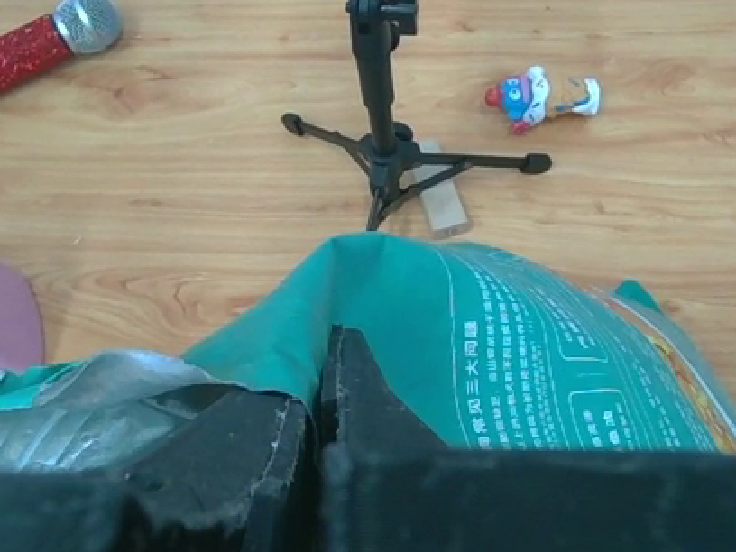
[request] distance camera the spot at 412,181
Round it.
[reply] From where the picture was taken, the spot at 412,181 is about 55 centimetres away.
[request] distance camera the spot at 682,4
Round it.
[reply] From where the picture was taken, the spot at 682,4 is about 61 centimetres away.
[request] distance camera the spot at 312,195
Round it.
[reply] From where the picture was taken, the spot at 312,195 is about 56 centimetres away.
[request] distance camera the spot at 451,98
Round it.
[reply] From where the picture was taken, the spot at 451,98 is about 59 centimetres away.
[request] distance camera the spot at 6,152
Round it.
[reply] From where the picture was taken, the spot at 6,152 is about 61 centimetres away.
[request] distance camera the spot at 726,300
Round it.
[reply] From where the picture was taken, the spot at 726,300 is about 49 centimetres away.
